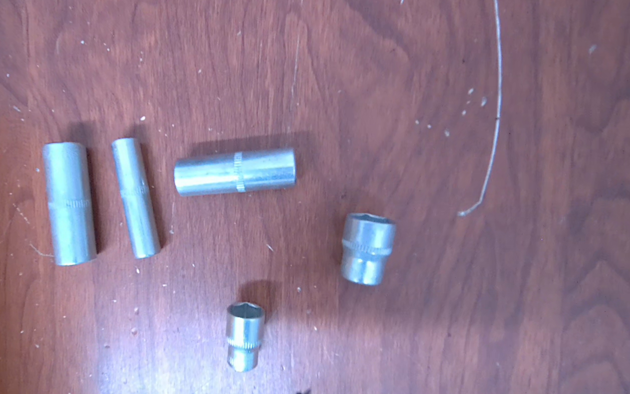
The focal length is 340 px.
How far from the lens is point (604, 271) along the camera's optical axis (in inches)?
5.73

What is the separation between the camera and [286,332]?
139 mm

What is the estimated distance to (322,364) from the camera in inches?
5.51

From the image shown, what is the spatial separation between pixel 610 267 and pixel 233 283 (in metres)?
0.143

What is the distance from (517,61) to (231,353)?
149 mm

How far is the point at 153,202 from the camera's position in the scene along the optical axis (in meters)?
0.137

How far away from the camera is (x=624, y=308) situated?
146mm

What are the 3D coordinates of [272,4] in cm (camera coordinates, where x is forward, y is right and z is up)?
(14.0, -1.8, 7.1)

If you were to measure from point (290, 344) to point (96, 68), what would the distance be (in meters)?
0.139

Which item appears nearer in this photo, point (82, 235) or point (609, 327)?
point (82, 235)

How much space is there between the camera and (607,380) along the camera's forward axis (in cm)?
14.6

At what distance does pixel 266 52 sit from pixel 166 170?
2.41 inches

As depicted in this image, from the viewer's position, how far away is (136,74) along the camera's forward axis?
13.7 cm

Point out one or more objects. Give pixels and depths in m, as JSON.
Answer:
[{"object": "stubby socket", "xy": [246, 336], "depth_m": 0.124}]

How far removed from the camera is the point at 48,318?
0.439 feet

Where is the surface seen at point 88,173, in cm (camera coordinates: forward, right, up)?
(13.5, -10.1, 1.0)
